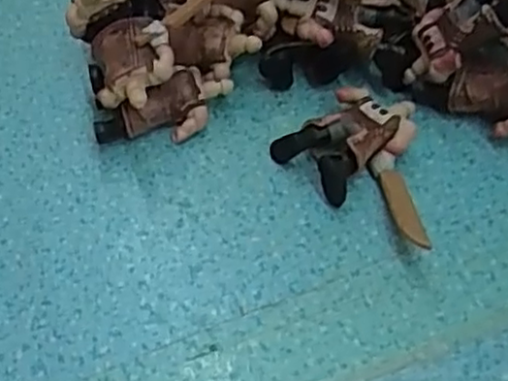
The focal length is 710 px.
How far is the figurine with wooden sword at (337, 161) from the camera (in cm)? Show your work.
Endpoints: (410, 101), (410, 240)
Physical span ≈ 5.4 cm
Span in the image = 240 - 101 = 139 px
Depth = focal length * physical span / span in the image = 710 * 5.4 / 139 = 27.6 cm
